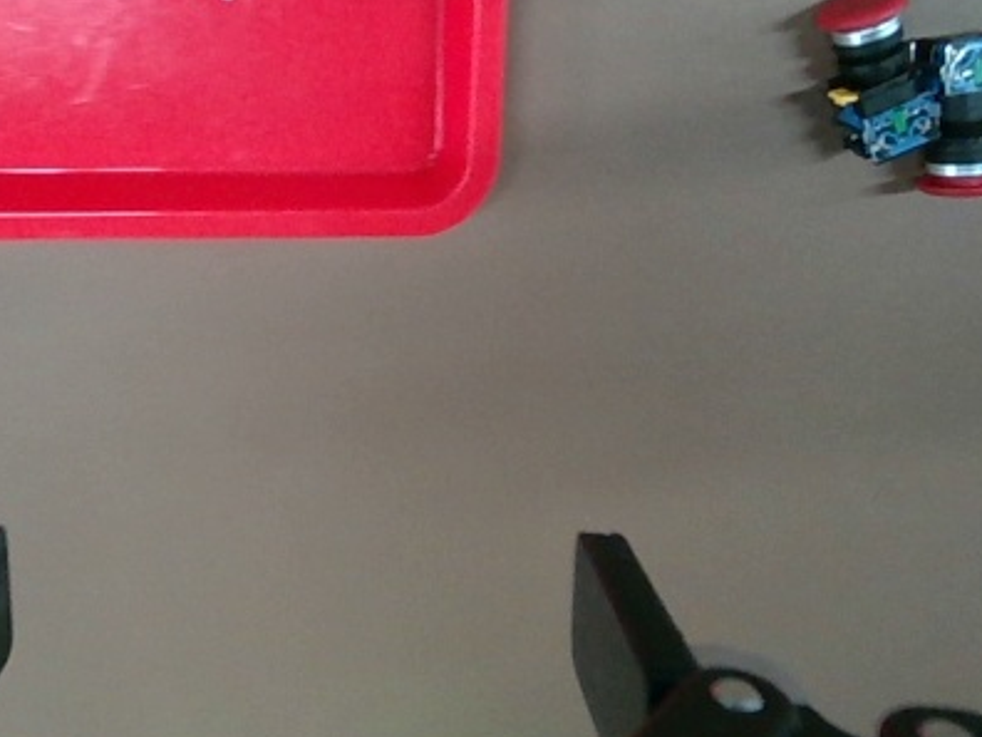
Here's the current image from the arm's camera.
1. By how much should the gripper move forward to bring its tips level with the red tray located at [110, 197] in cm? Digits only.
29.0
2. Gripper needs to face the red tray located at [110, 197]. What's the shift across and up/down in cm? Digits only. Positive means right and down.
(-10.3, -5.1)
